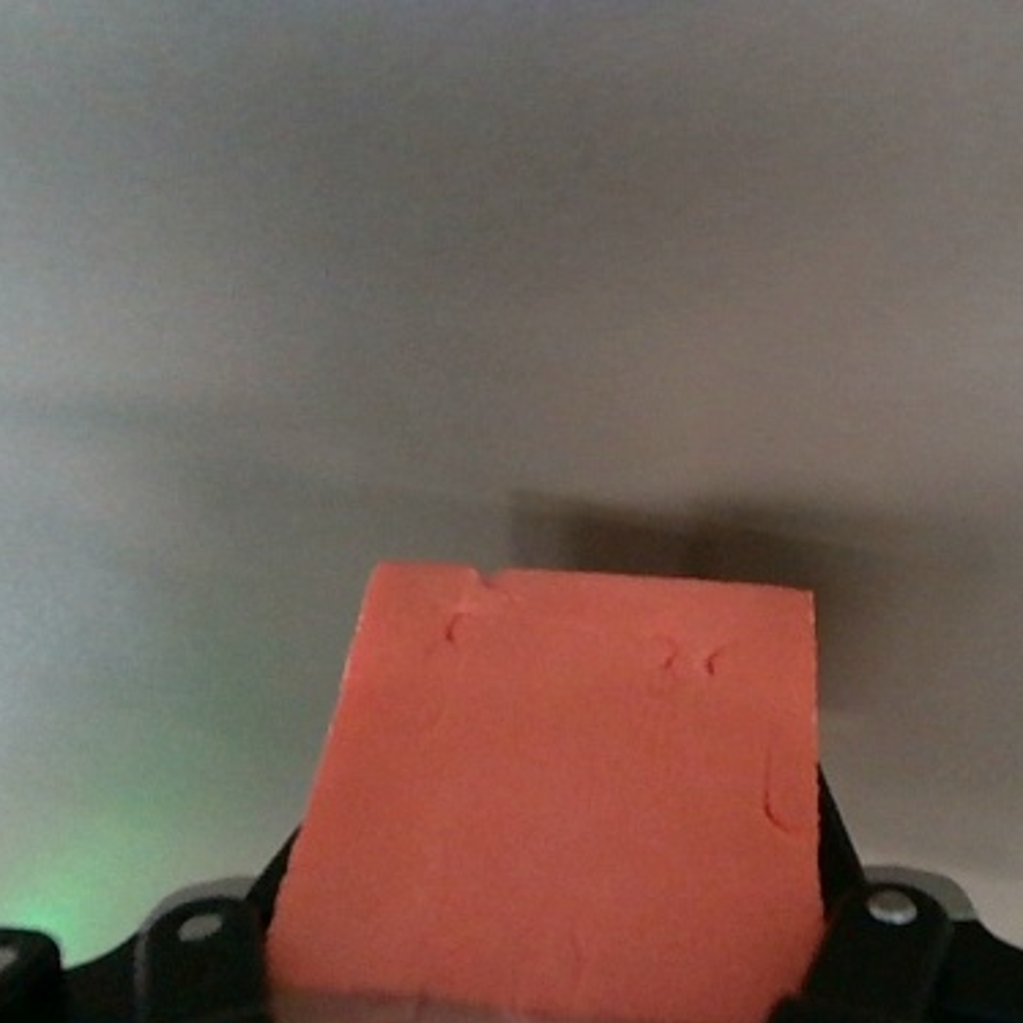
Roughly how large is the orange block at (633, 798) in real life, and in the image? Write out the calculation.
Actual size: about 5.7 cm
Endpoints: (321, 768), (816, 816)
Size in pixels = sqrt((816 - 321)^2 + (816 - 768)^2) = 497 px
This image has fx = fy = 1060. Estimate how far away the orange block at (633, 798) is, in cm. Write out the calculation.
Distance from the camera = focal length * actual size / size in pixels = 1060 * 5.7 / 497 = 12.2 cm
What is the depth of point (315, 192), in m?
0.145
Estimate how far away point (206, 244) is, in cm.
15.5
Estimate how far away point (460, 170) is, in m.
0.136
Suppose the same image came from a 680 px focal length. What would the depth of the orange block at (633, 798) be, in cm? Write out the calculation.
Distance from the camera = focal length * actual size / size in pixels = 680 * 5.7 / 497 = 7.8 cm
